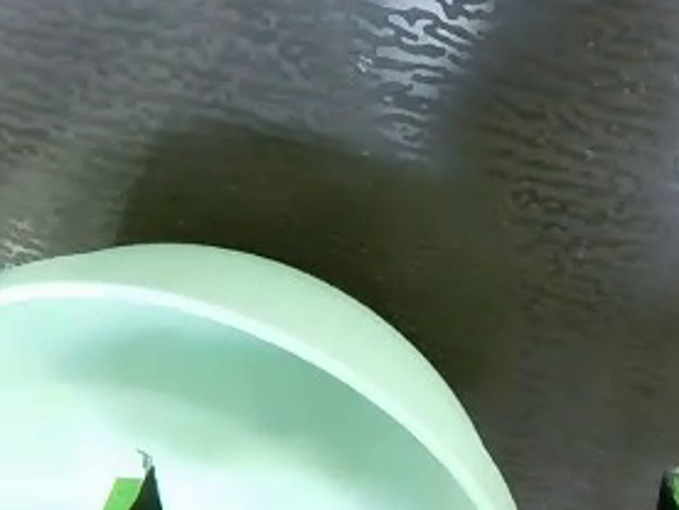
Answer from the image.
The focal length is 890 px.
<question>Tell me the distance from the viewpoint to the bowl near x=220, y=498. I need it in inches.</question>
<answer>6.5 in.</answer>
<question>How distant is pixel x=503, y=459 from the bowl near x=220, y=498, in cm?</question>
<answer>5.6 cm.</answer>
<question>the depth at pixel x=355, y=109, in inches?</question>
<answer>5.9 in.</answer>
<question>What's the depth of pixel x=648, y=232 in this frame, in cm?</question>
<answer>14.9 cm.</answer>
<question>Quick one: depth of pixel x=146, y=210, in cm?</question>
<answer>16.7 cm.</answer>
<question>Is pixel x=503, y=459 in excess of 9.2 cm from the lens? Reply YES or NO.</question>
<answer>YES.</answer>
